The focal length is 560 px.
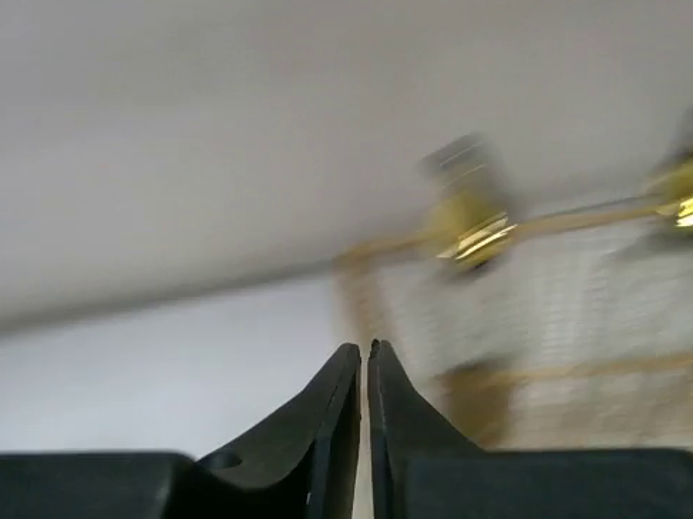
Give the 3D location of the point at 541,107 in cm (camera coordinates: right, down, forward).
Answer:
(17.2, -13.4, 48.9)

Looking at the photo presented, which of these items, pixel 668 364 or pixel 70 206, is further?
pixel 70 206

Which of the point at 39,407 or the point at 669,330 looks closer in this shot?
the point at 669,330

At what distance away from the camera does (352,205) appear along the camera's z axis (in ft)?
1.863

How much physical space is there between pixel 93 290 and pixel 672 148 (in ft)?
2.077

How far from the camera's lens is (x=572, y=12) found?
420 mm

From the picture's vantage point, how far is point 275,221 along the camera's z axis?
576mm

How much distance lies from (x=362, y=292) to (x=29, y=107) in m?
0.330

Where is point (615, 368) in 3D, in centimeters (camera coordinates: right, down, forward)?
(23.6, 9.6, 47.4)

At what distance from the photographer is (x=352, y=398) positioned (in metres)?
0.102

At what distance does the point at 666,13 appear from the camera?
426 millimetres

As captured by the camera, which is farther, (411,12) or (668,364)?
(668,364)

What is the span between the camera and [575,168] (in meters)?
0.552

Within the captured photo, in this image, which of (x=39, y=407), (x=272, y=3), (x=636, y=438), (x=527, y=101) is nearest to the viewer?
(x=272, y=3)

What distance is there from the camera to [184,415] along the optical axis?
1.813ft

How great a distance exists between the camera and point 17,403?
1.998ft

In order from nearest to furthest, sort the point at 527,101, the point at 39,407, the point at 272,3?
the point at 272,3
the point at 527,101
the point at 39,407

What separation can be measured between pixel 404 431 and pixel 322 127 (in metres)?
0.427

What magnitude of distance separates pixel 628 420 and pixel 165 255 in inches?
18.63

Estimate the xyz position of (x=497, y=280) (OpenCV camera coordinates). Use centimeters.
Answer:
(15.2, 2.2, 55.9)

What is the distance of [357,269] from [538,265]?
0.619 feet

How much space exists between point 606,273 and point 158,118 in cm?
43.1

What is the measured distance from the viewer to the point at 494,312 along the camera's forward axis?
0.539 m
